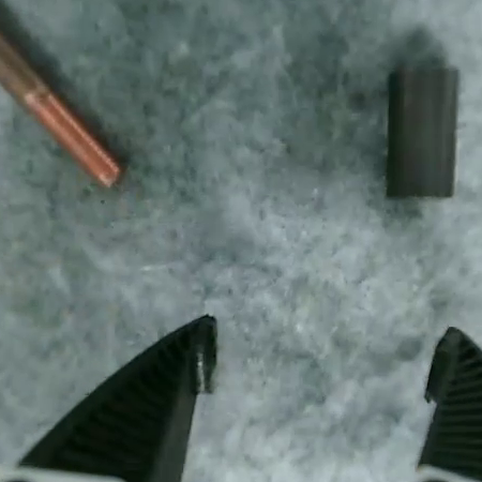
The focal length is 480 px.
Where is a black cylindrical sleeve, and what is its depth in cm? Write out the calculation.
Pixel: (421, 131)
Edge pixels: (420, 196), (424, 65)
Apparent size = √((424 − 420)² + (196 − 65)²) = 131 px
Actual size ≈ 3.3 cm
Distance from the camera = focal length × actual size ÷ apparent size = 480 × 3.3 ÷ 131 = 12.1 cm
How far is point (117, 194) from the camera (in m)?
0.14
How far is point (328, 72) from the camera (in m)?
0.13
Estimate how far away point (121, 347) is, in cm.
14.4
